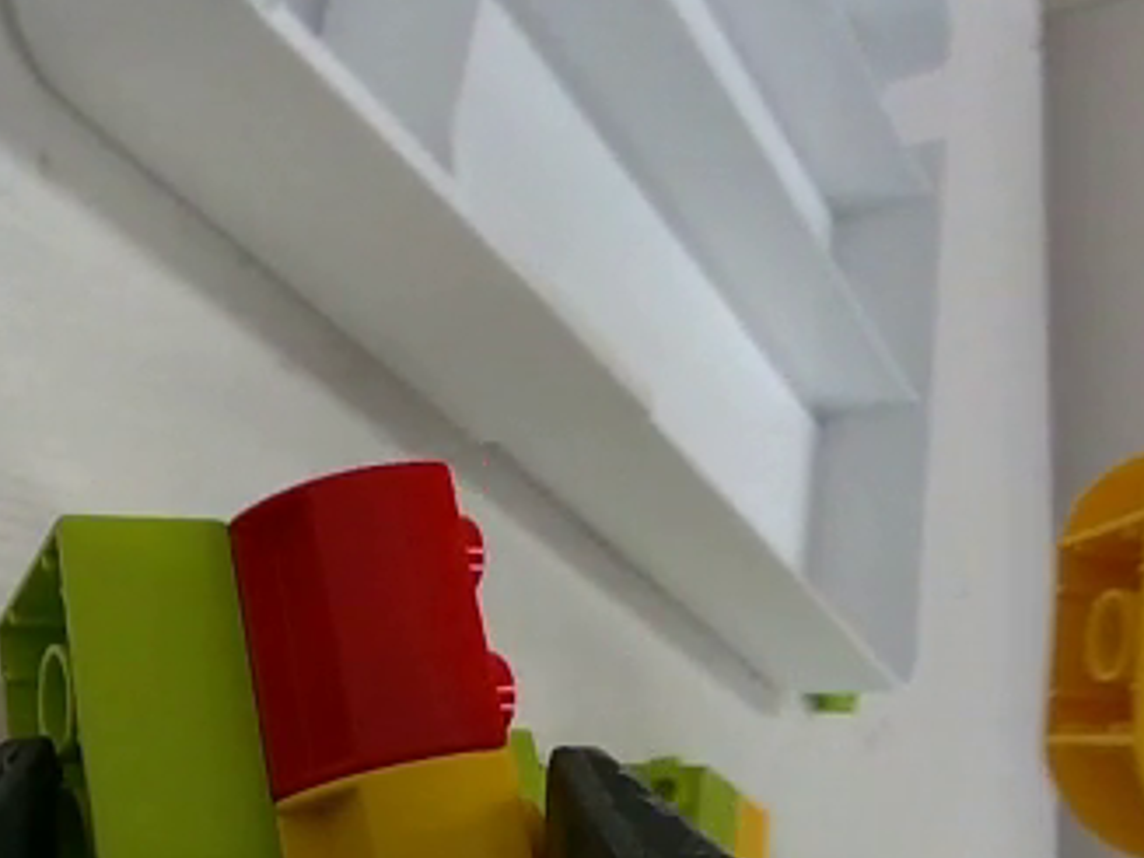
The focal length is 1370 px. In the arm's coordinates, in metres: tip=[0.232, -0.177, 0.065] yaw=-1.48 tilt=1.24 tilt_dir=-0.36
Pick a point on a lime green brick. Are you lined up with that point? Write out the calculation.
Lime green brick: pixel (117, 632)
Where the gripper would land if lowered straight down: (324, 774)
Error right in the image ≈ -0.023 m
Error up in the image ≈ 0.014 m
Image right, in the arm's axes = (cos(yaw), sin(yaw)) = (cos(-1.48), sin(-1.48)) = (0.091, -0.996)
Image up, in the arm's axes = (-sin(yaw), cos(yaw)) = (0.996, 0.091)
Move = error right · image right + error up · image up = -0.023 · (0.091, -0.996) + 0.014 · (0.996, 0.091) = (0.012, 0.024) m
Target = tip + move = (0.232, -0.177) + (0.012, 0.024) = (0.244, -0.153) m
Length of the move = √(0.012² + 0.024²) = 0.027 m
Lined up (within 0.02 m)? 0.027 ≥ 0.02, so no
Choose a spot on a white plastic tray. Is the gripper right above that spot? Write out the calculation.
White plastic tray: pixel (523, 54)
Where the gripper would land if lowered straight down: (324, 774)
Error right in the image ≈ 0.135 m
Error up in the image ≈ 0.166 m
Image right, in the arm's axes = (cos(yaw), sin(yaw)) = (cos(-1.48), sin(-1.48)) = (0.091, -0.996)
Image up, in the arm's axes = (-sin(yaw), cos(yaw)) = (0.996, 0.091)
Move = error right · image right + error up · image up = 0.135 · (0.091, -0.996) + 0.166 · (0.996, 0.091) = (0.178, -0.119) m
Target = tip + move = (0.232, -0.177) + (0.178, -0.119) = (0.410, -0.296) m
Length of the move = √(0.178² + (-0.119)²) = 0.214 m
Lined up (within 0.02 m)? 0.214 ≥ 0.02, so no
